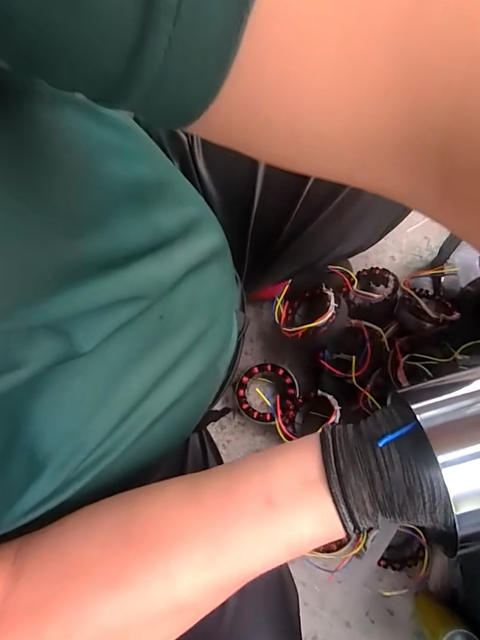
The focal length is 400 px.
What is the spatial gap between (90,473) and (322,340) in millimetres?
546

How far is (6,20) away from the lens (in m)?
0.091

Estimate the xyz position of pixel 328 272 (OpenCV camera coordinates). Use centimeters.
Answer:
(18.2, -8.7, 79.3)

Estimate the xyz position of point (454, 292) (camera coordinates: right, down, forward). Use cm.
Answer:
(42.4, -5.1, 74.9)

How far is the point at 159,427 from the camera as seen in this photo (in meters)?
0.322

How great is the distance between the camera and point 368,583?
65.9cm

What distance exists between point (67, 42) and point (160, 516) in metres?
0.252

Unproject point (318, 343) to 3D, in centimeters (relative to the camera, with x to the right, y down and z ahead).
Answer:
(15.7, 5.0, 76.3)

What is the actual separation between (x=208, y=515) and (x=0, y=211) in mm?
200

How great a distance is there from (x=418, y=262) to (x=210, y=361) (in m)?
0.648

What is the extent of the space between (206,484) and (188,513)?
2.3cm

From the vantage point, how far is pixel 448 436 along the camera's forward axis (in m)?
0.242

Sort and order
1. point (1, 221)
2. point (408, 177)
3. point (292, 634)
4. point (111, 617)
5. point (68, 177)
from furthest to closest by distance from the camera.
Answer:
point (292, 634)
point (111, 617)
point (68, 177)
point (1, 221)
point (408, 177)

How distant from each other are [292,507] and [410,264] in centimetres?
71.1

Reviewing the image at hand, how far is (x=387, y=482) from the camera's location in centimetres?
23.0

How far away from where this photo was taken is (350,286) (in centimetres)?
78.1

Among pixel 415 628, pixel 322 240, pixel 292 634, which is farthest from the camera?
pixel 415 628

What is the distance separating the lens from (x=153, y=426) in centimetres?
31.6

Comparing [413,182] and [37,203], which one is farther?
[37,203]

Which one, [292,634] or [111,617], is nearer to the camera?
[111,617]

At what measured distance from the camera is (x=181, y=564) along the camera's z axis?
23.7cm

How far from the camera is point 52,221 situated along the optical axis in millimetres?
181
